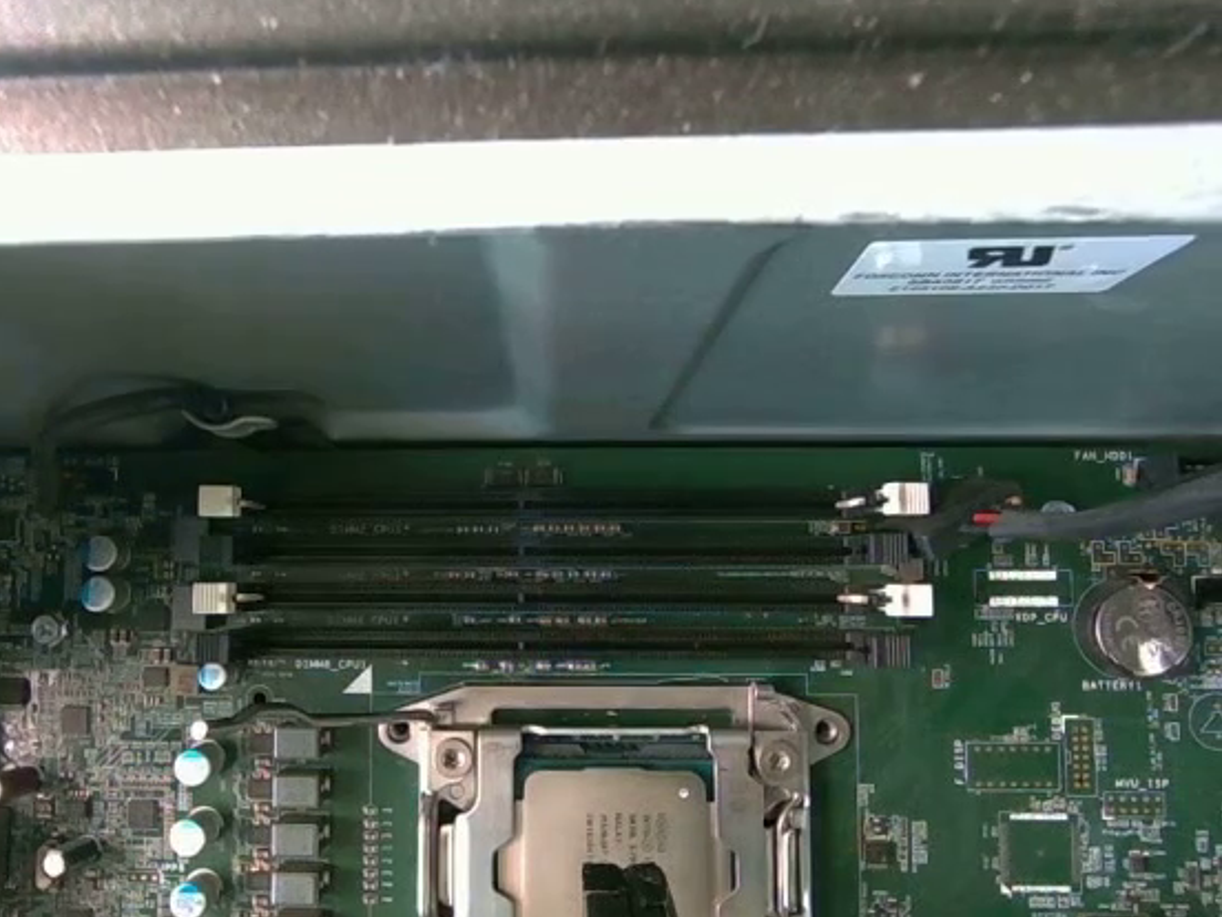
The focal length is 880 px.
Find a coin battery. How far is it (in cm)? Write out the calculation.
Location: (1145, 630)
Edge pixels: (1134, 574), (1134, 678)
Apparent size = 678 - 574 = 104 px
Real size ~ 2.2 cm
Distance = focal length * real size / apparent size = 880 * 2.2 / 104 = 18.6 cm
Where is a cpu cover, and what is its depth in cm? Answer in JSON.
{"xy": [459, 858], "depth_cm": 18.6}
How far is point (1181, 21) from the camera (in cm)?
4.8
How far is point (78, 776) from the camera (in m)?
0.199
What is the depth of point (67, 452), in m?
0.204
